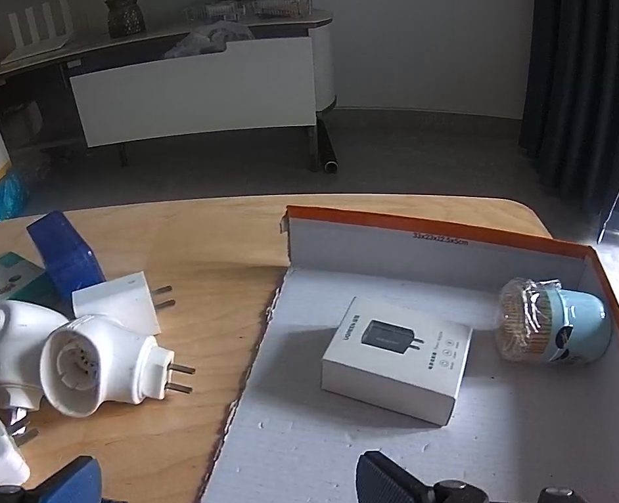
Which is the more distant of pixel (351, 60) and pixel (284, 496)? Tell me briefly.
Of pixel (351, 60) and pixel (284, 496), the more remote from the camera is pixel (351, 60).
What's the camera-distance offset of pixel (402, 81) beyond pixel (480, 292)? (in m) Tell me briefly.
Compared with pixel (480, 292), pixel (402, 81) is farther from the lens by 1.24 m.
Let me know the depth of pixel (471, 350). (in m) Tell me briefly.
The camera sees pixel (471, 350) at a depth of 0.30 m.
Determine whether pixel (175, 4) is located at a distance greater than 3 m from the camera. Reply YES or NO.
NO.
